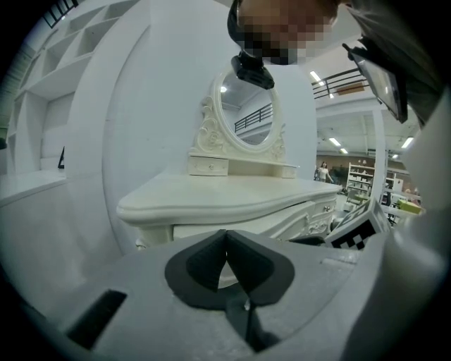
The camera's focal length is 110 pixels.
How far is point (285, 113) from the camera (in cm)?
72.9
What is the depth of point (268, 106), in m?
0.684
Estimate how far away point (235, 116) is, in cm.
60.4
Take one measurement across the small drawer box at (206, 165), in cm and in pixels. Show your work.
Actual span ≈ 16.8 cm
Endpoints: (188, 164), (227, 168)
Apparent span = √((227 − 188)² + (168 − 164)²) = 39 px
